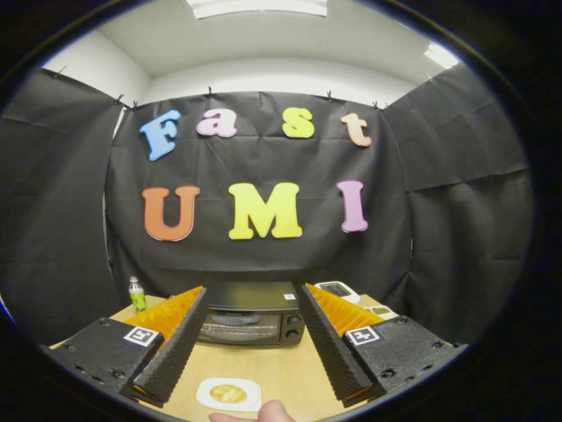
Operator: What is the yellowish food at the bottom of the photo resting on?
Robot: A white plate
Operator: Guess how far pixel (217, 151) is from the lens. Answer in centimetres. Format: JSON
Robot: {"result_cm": 90.4}
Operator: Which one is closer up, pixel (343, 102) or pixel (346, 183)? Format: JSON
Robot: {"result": "pixel (346, 183)"}
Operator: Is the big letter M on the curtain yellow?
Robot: Yes, the letter M is yellow.
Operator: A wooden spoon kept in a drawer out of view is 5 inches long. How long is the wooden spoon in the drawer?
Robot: 5 inches
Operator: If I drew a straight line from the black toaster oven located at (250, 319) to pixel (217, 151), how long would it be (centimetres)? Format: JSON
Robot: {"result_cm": 88.4}
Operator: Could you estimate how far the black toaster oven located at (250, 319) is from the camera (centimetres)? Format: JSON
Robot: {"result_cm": 39.5}
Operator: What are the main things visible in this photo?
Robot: Colourful letters on a black curtain, a toaster oven, a bottle, a white plate with food, a fingertip and two gripper jaws are in view on or around a table.
